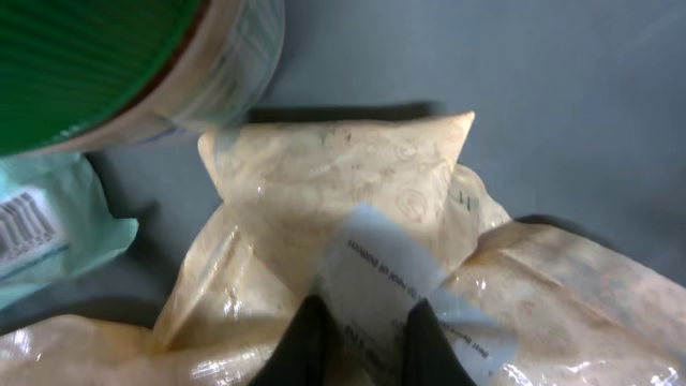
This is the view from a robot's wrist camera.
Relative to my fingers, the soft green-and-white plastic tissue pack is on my left.
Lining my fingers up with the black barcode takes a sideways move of 0.077 metres to the left.
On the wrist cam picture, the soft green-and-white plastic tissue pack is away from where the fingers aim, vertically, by 0.024 metres up.
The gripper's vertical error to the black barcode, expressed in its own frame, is 0.027 metres up.
